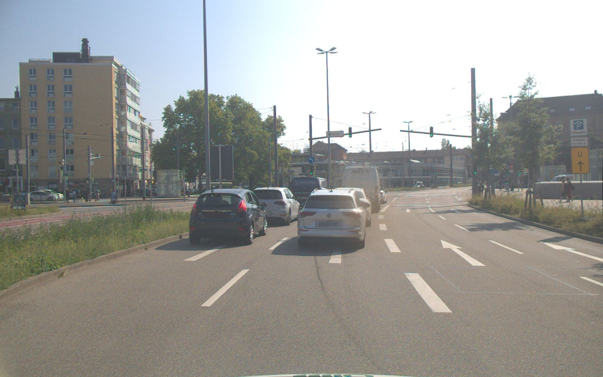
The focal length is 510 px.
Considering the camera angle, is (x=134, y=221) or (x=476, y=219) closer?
(x=134, y=221)

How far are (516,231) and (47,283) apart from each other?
1474 centimetres

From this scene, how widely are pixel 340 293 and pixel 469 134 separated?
102 feet

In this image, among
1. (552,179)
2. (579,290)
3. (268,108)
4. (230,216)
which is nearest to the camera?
(579,290)

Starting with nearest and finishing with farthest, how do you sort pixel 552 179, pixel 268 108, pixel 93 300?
pixel 93 300
pixel 268 108
pixel 552 179

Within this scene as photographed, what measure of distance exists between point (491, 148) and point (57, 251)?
3094 centimetres

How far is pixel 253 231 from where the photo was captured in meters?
13.8

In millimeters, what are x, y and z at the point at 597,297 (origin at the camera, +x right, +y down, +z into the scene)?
(4117, 1508, 7182)

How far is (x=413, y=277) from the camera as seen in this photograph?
858 centimetres

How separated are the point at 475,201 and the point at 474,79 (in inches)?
446

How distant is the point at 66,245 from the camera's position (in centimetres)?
937

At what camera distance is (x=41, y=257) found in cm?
840

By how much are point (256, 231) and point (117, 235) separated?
3874 mm

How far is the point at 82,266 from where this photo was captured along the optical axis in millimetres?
9299

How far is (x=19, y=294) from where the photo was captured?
277 inches

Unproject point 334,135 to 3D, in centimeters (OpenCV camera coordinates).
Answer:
(247, -409, 4370)

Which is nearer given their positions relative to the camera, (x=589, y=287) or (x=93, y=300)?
(x=93, y=300)

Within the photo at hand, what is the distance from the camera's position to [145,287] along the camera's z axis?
7686 millimetres

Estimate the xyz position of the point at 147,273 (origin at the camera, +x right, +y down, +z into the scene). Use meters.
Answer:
(-2.80, 1.48, 8.93)

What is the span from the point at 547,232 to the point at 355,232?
861cm

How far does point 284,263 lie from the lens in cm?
1016

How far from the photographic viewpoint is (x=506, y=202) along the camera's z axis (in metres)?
26.5

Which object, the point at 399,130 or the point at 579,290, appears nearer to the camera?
the point at 579,290
